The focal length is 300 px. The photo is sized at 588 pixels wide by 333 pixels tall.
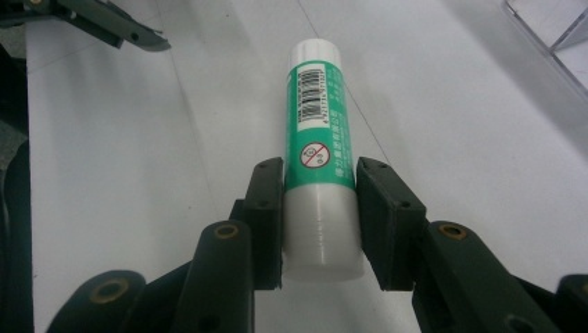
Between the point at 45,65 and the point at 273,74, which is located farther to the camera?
the point at 45,65

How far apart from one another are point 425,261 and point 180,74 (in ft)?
0.585

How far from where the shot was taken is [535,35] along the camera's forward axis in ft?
0.523

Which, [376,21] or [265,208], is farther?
[376,21]

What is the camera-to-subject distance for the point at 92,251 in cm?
15.9

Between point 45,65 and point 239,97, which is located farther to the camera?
point 45,65

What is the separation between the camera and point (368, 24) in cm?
18.1

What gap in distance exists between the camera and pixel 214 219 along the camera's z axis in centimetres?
15.5

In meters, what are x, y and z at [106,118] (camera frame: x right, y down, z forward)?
(-0.118, -0.030, 0.188)

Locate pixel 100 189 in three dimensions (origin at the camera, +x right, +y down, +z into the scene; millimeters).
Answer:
(-110, 13, 172)

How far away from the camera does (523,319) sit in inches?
1.78

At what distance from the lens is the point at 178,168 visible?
16.8cm

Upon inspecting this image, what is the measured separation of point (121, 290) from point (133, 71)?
182mm

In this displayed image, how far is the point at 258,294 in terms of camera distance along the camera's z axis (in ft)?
0.458

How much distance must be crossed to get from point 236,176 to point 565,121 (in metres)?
0.164

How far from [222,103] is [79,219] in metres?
0.103

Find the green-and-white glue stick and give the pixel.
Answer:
(319, 147)

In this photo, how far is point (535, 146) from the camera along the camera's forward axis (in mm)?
142
